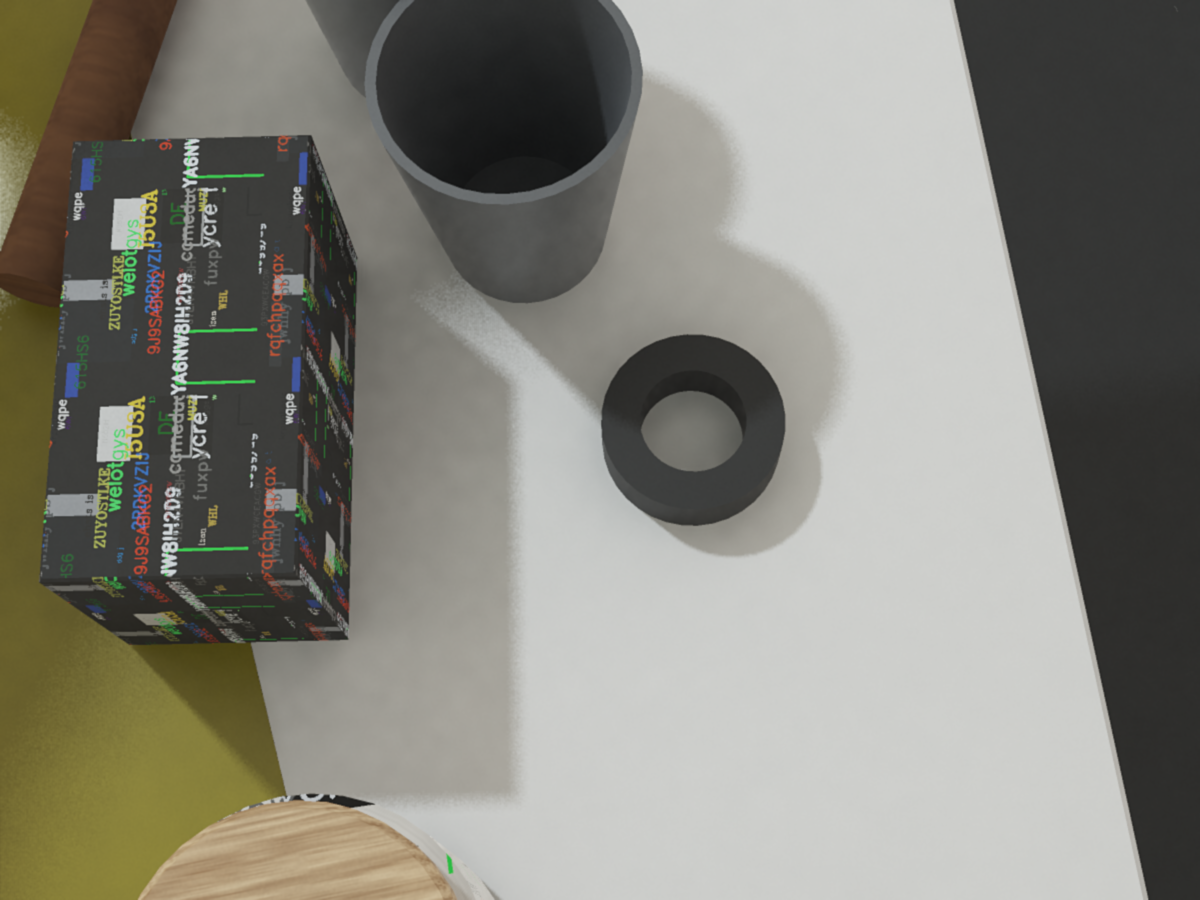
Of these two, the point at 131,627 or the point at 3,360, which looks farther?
the point at 3,360

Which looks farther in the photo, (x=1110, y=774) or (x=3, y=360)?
(x=3, y=360)

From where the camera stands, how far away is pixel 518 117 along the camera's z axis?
0.55 m

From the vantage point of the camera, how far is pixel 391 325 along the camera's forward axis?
55.7 centimetres

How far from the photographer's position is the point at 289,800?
16.49 inches

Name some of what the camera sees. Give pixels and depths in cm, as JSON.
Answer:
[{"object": "box", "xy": [203, 394], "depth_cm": 45.9}]

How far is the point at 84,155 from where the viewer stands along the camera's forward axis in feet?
1.58

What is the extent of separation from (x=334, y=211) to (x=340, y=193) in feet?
0.18

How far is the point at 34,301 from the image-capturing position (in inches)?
21.95

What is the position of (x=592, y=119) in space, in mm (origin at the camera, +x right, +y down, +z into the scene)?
(-2, -100, 530)

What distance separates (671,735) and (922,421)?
0.12m

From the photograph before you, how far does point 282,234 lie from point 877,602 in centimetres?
20.6

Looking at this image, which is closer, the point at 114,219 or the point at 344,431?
the point at 114,219

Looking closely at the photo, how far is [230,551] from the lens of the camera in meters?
0.45

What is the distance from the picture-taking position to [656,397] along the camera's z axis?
0.54 metres

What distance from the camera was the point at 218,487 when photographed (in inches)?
17.78

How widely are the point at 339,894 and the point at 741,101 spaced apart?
303mm

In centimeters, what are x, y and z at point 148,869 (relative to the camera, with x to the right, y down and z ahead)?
(-13.1, 12.2, 50.7)
